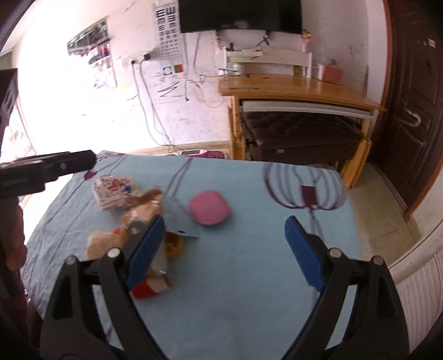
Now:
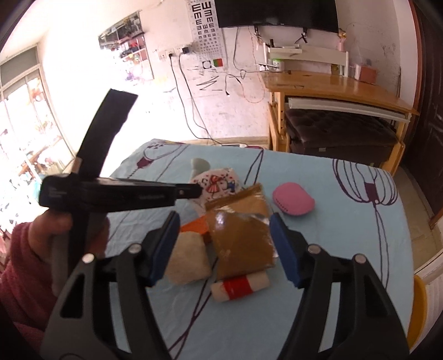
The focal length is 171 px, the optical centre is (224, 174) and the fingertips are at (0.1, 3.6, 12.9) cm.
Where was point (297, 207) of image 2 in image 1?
[210, 215]
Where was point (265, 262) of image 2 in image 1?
[159, 270]
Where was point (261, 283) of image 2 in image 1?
[161, 287]
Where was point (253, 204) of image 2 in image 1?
[149, 210]
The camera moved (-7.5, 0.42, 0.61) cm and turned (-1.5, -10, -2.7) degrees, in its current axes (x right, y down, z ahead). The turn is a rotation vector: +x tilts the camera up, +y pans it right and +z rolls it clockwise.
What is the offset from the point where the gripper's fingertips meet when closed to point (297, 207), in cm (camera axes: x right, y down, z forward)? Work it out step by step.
Match in image 1: (210, 215)
Lens distortion: too large to triangulate
Estimated depth ≈ 19.3 cm
Right of the camera ≈ 9.0 cm
Down from the camera ≈ 4.0 cm
Offset = (right, down, depth) − fingertips = (9.0, 4.0, 19.3) − (0.1, 3.6, 12.9) = (8.9, 0.4, 6.4) cm
Would closing now pinch that exact spot? no
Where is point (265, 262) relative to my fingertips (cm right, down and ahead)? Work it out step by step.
Match in image 1: (159, 270)
Lens distortion: too large to triangulate
Estimated depth ≈ 13.6 cm
Right of the camera ≈ 3.7 cm
Down from the camera ≈ 7.9 cm
Offset = (right, down, depth) − fingertips = (3.7, 7.9, 13.6) − (0.1, 3.6, 12.9) = (3.6, 4.3, 0.7) cm
Would closing now pinch that exact spot? no
